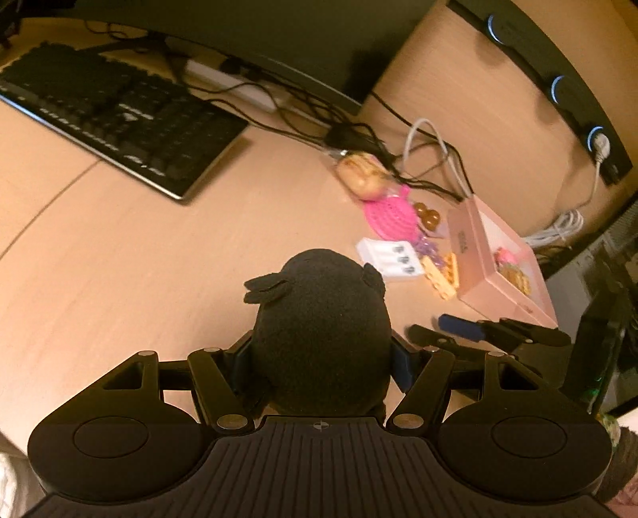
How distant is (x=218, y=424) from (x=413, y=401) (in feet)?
0.162

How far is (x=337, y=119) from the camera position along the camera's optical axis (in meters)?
0.462

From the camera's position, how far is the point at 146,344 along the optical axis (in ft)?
0.569

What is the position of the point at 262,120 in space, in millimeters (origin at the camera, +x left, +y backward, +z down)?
(86, -400, -211)

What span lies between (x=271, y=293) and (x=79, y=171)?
9.96 inches

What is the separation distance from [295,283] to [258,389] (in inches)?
1.77

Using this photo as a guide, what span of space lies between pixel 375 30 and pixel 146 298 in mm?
358

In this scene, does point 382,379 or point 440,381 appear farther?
point 382,379

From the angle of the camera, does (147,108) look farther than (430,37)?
No

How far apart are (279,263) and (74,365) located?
0.193 metres

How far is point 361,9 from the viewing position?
24.9 centimetres

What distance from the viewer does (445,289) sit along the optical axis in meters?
0.362

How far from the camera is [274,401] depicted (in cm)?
10.1

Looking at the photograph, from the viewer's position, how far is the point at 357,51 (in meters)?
0.285

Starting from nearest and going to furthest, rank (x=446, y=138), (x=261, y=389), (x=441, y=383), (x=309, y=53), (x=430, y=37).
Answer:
(x=441, y=383), (x=261, y=389), (x=309, y=53), (x=430, y=37), (x=446, y=138)

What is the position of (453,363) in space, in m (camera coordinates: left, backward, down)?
(-0.044, -0.089, 0.034)

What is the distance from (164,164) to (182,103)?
0.313 feet

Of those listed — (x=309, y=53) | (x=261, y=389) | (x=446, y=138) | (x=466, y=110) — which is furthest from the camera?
(x=446, y=138)

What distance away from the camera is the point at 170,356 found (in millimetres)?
178

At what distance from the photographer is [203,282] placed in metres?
0.222

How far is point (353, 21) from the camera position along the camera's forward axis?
0.260 metres

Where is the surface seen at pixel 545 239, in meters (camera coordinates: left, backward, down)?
(-0.482, -0.507, -0.050)

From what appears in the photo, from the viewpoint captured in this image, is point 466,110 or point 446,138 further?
point 446,138
